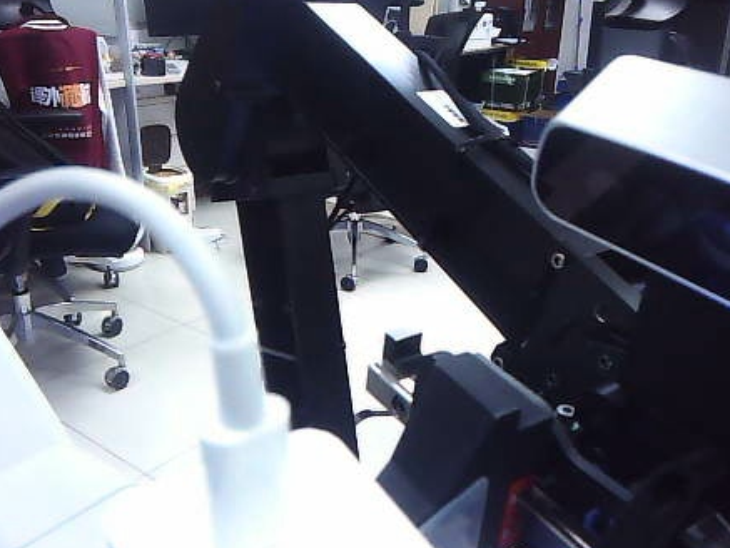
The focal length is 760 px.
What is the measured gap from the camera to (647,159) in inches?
4.45

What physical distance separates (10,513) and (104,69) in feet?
7.25

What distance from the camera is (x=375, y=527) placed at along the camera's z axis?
0.307 ft

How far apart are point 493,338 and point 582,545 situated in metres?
2.46

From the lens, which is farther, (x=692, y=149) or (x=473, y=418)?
(x=473, y=418)

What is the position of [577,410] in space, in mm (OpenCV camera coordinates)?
(49, 31, 173)

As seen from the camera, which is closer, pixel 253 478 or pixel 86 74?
pixel 253 478

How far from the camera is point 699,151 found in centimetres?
10.7

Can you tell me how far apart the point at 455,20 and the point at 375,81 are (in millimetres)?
3702

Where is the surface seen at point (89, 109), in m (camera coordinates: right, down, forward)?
(-0.869, -0.519, 2.423)

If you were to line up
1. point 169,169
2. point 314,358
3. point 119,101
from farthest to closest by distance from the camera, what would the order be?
point 169,169 > point 119,101 > point 314,358

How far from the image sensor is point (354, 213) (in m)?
3.17

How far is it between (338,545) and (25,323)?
7.843 feet

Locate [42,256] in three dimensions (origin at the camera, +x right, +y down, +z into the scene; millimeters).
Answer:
(-878, -48, 2095)

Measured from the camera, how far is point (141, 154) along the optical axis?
3127 mm

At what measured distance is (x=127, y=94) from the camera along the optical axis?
9.705 ft

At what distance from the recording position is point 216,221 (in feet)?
11.36

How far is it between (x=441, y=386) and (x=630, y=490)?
1.73 inches

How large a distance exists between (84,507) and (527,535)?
573mm

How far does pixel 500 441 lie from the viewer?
151mm

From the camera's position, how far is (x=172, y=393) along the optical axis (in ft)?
7.17

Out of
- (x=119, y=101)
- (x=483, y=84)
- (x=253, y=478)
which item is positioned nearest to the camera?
(x=253, y=478)

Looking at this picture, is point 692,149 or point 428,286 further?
point 428,286
